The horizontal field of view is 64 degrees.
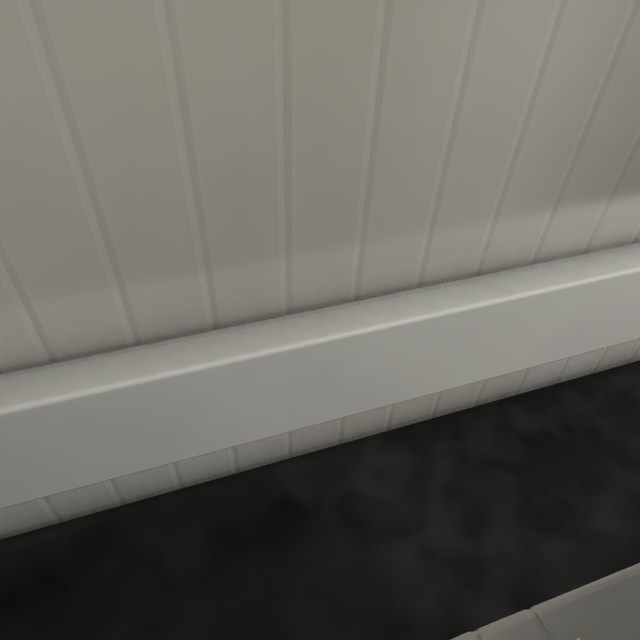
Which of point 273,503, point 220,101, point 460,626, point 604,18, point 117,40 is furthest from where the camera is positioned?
point 273,503

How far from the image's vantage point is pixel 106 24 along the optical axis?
0.774 feet

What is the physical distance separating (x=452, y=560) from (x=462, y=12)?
0.43m

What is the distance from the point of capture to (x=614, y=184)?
1.389 feet

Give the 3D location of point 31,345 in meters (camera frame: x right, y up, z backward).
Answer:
(-0.191, -0.017, -0.341)

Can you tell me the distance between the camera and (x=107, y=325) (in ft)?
1.15

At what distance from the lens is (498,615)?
1.432 feet

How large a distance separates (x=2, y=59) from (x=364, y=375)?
1.020ft

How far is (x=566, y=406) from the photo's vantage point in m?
0.60

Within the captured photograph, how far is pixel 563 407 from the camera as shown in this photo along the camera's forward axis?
59.8 cm

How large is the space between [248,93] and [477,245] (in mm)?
226

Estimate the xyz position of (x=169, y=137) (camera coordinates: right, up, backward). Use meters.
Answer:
(-0.082, 0.099, -0.280)

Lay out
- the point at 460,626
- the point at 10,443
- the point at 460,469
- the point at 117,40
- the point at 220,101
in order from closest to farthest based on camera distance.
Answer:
1. the point at 117,40
2. the point at 220,101
3. the point at 10,443
4. the point at 460,626
5. the point at 460,469

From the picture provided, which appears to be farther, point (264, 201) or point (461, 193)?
point (461, 193)

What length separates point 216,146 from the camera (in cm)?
29.1

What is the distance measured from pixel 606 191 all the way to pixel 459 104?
182mm

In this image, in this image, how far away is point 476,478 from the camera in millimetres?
528

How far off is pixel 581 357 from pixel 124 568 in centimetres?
53.5

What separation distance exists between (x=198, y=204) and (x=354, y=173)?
0.10 metres

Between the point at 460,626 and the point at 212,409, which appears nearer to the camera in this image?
the point at 212,409

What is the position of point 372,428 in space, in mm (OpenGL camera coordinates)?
(57, -118, -560)

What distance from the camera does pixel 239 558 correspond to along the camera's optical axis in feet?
1.52

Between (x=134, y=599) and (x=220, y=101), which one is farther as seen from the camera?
(x=134, y=599)
